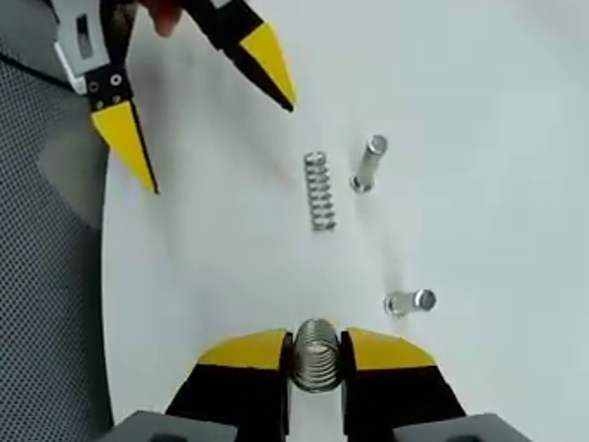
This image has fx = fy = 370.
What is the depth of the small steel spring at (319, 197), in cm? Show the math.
Real size ≈ 5.3 cm
Edges: (313, 153), (324, 229)
Size in pixels = √((324 - 313)² + (229 - 153)²) = 77 px
Distance from the camera = focal length · real size / size in pixels = 370 · 5.3 / 77 = 25.5 cm
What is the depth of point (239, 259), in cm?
23.1
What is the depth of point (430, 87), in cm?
28.7
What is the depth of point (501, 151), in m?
0.264
